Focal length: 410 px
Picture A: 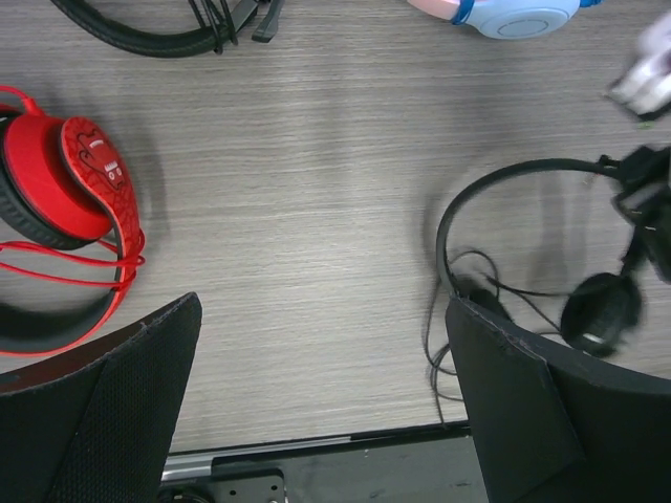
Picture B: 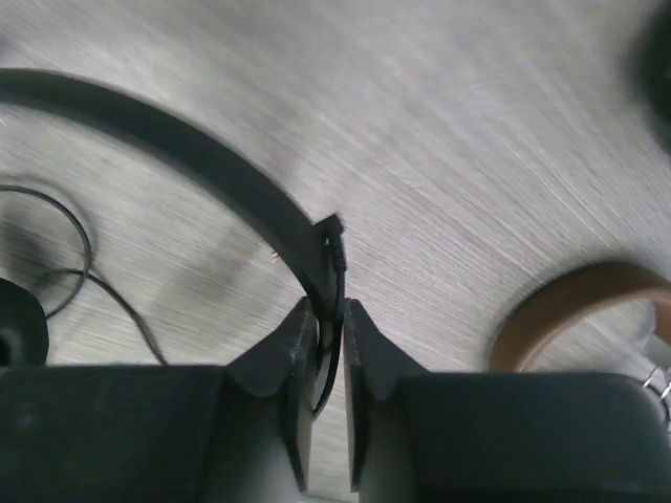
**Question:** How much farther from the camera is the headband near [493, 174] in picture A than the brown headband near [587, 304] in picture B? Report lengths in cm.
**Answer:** 9.4 cm.

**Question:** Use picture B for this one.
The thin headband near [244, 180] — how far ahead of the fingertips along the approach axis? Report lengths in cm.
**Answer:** About 1.5 cm.

